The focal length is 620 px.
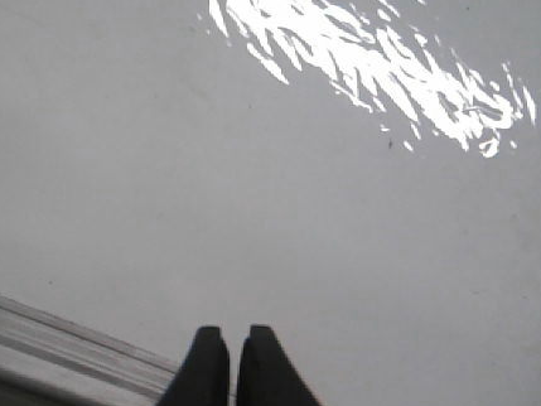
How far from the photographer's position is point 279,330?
0.655 ft

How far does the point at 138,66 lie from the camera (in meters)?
0.187

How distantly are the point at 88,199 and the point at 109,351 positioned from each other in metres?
0.044

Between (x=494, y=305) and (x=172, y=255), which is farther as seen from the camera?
(x=494, y=305)

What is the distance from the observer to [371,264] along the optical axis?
213mm

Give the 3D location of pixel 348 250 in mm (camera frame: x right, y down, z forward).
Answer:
(26, 16, 210)

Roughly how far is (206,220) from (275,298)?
0.034 m

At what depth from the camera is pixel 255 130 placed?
0.200m

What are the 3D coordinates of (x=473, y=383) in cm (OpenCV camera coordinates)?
(7.1, 6.3, 22.4)

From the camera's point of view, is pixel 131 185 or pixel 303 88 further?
pixel 303 88

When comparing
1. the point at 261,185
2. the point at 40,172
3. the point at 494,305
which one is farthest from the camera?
the point at 494,305

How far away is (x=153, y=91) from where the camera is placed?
0.188 meters

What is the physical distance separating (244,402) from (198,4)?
0.137 m

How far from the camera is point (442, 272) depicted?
223 millimetres

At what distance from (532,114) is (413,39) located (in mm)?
57

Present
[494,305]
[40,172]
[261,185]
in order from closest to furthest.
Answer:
[40,172], [261,185], [494,305]

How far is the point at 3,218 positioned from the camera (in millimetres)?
171

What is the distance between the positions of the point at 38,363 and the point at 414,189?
0.440 feet

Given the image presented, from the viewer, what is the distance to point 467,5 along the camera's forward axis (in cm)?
23.2

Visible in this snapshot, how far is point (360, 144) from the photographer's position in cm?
21.4

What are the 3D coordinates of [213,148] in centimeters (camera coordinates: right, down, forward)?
(-1.8, -1.7, 19.5)

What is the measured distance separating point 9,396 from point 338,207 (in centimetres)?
11.4
